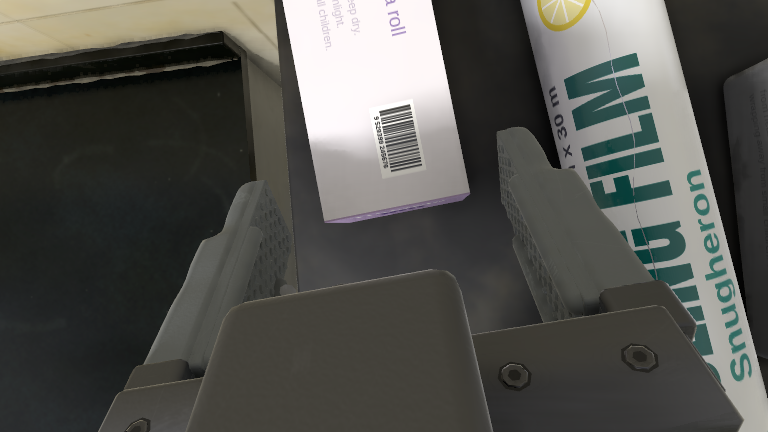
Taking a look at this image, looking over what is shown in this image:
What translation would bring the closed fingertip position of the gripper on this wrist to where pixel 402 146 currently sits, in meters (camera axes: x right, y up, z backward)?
(0.006, 0.017, -0.015)

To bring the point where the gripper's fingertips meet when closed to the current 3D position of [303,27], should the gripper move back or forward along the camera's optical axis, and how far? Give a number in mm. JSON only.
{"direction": "forward", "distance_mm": 21}

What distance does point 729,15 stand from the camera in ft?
0.69

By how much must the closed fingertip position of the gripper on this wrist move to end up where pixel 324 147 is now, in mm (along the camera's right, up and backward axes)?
(-25, 18, -19)

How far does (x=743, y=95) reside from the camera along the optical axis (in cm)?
19.4

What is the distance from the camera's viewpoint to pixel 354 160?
175 mm

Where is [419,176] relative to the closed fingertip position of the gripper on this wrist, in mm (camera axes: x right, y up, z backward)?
(13, 6, -14)

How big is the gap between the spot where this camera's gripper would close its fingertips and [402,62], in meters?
0.05

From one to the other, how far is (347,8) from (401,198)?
3.10 inches

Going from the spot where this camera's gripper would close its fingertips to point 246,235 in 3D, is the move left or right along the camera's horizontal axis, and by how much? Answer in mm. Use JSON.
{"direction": "left", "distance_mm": 41}

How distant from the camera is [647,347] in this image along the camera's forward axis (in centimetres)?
6.5

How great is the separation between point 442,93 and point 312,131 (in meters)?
0.05

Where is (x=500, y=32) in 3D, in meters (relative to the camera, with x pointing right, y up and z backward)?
(0.058, 0.092, -0.223)

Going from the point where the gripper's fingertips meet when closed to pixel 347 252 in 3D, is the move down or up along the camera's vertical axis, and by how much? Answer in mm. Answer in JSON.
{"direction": "down", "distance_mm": 29}

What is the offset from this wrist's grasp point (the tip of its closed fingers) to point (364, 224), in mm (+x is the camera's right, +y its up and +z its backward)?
(-11, -14, -71)

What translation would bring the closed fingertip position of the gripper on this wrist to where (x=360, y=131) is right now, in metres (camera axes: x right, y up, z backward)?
(-0.010, 0.024, -0.017)

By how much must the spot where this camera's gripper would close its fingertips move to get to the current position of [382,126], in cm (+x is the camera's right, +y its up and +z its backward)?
(-0.2, 2.5, -1.6)

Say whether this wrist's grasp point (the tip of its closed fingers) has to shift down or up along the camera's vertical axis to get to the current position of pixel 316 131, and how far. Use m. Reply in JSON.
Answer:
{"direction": "up", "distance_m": 0.024}

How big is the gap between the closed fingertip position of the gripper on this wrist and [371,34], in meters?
0.07

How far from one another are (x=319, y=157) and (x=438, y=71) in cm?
5.7
